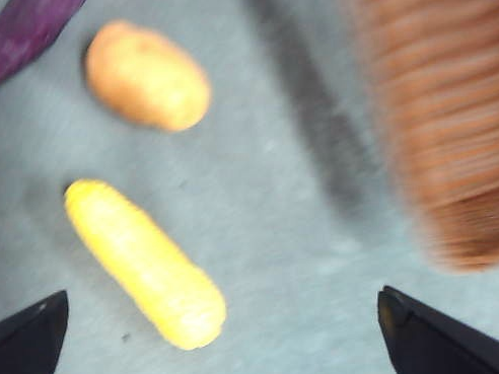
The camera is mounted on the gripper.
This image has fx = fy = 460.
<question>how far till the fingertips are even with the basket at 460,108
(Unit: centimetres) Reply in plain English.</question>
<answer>Projected onto the approach axis, the distance from the fingertips to the basket at 460,108 comes to 26.1 centimetres.</answer>
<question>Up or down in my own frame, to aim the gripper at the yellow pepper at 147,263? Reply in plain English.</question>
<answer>For pointing at the yellow pepper at 147,263, the required vertical shift in the tool frame is down.</answer>
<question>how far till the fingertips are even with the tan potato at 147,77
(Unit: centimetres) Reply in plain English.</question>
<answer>Projected onto the approach axis, the distance from the fingertips to the tan potato at 147,77 comes to 21.1 centimetres.</answer>
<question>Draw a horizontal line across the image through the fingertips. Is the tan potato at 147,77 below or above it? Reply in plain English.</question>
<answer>The tan potato at 147,77 appears above the fingertips in the image.</answer>
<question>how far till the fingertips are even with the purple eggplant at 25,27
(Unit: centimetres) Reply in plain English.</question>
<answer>Projected onto the approach axis, the distance from the fingertips to the purple eggplant at 25,27 comes to 22.0 centimetres.</answer>
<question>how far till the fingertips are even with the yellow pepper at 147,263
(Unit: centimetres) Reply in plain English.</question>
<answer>Projected onto the approach axis, the distance from the fingertips to the yellow pepper at 147,263 comes to 14.3 centimetres.</answer>
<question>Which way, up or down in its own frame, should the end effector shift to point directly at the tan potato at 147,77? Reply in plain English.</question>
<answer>For pointing at the tan potato at 147,77, the required vertical shift in the gripper frame is up.</answer>
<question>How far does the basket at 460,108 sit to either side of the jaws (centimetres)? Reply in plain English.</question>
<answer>To line the gripper up with the basket at 460,108, it needs to move 18.9 centimetres to the right.</answer>
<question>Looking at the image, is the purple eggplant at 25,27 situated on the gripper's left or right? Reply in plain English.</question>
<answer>In this image, the purple eggplant at 25,27 sits on the gripper's left.</answer>
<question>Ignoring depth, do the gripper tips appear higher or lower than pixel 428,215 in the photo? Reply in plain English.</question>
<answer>In the photo, the gripper tips appear lower than pixel 428,215.</answer>
